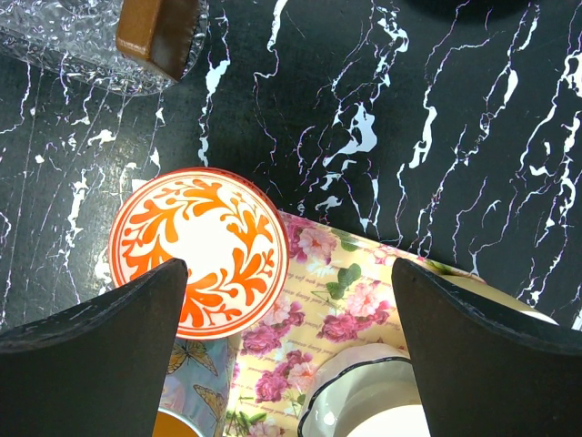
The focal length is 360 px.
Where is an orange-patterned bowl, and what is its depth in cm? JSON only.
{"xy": [206, 218], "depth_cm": 26.9}
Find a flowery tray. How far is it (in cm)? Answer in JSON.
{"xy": [336, 305], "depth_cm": 31.7}
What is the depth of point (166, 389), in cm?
21.3
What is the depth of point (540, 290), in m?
0.334
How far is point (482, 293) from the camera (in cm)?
25.2
